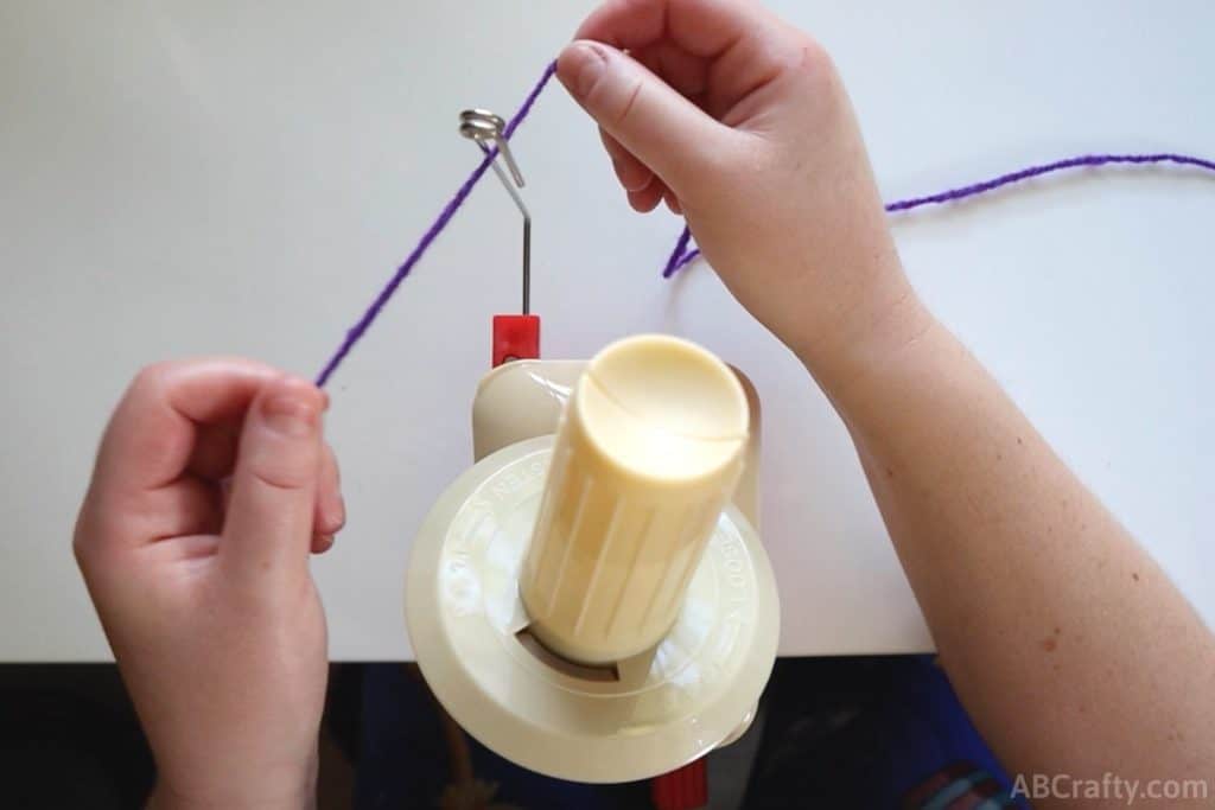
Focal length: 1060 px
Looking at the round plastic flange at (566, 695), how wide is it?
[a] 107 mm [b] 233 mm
a
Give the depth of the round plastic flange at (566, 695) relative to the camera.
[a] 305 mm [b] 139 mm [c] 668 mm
a
